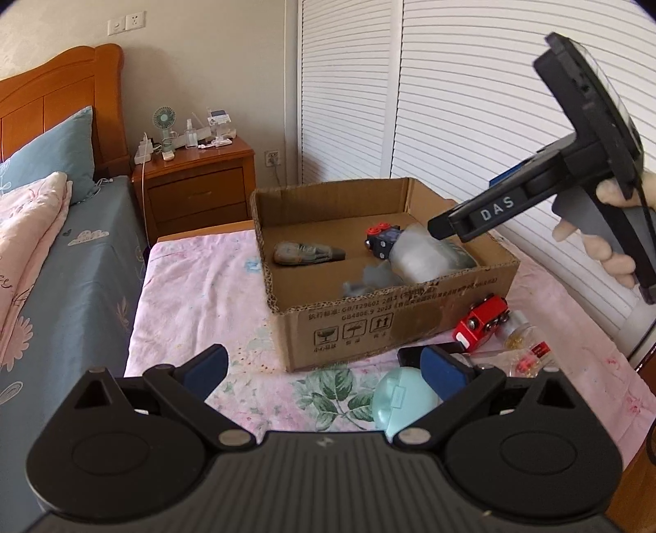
the point at (484, 385) distance from lens - 80 millimetres.
line length the point at (484, 385) to the point at (233, 171) - 1159 millimetres.
range to the point at (407, 33) - 591 millimetres.
camera-to-point at (165, 74) distance - 1001 millimetres.
d(the point at (188, 238), the point at (367, 123)) - 748 millimetres.
depth to the point at (188, 238) - 435 millimetres.
the point at (233, 171) distance from viewpoint - 1081 millimetres.
real distance the point at (236, 317) to the point at (165, 74) - 1319 millimetres.
